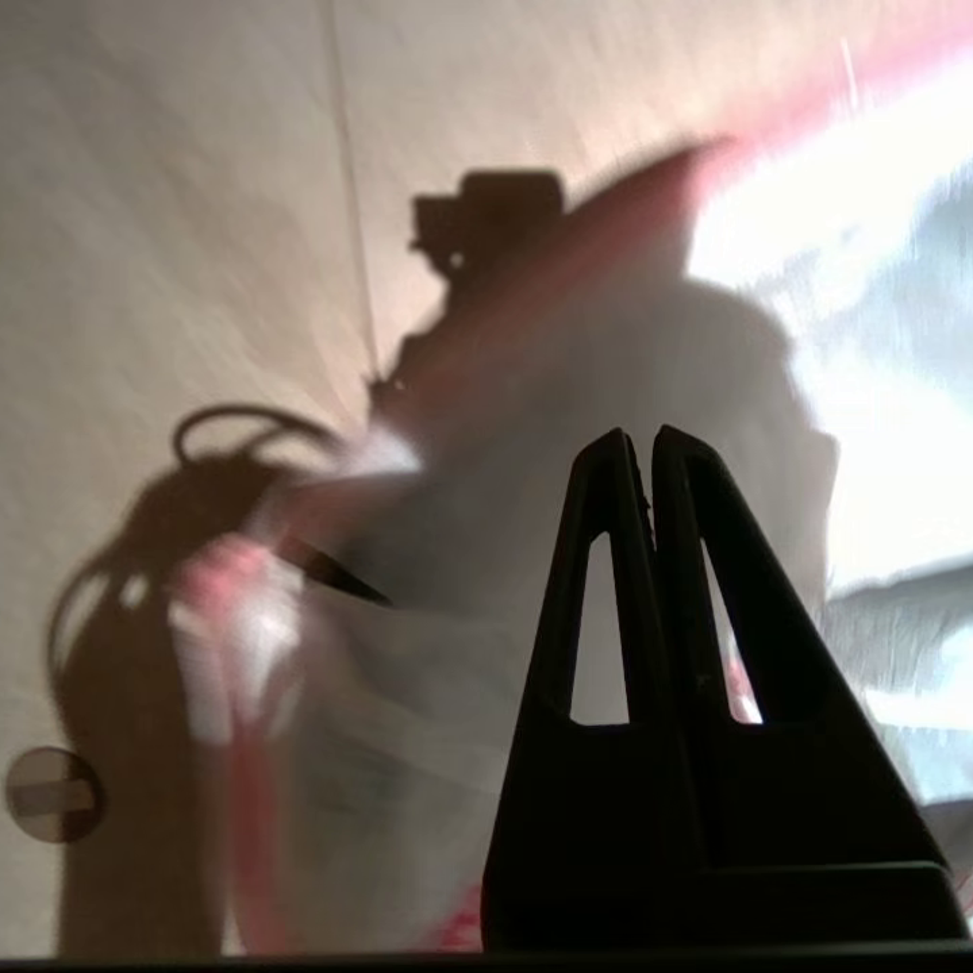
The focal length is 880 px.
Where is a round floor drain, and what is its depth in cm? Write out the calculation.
Location: (53, 788)
Endpoints: (6, 795), (103, 795)
Span in the image = 103 - 6 = 97 px
Physical span ≈ 5.8 cm
Distance = focal length · physical span / span in the image = 880 · 5.8 / 97 = 52.6 cm
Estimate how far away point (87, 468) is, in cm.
47.4
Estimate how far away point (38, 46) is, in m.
0.45
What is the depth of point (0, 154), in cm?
45.4
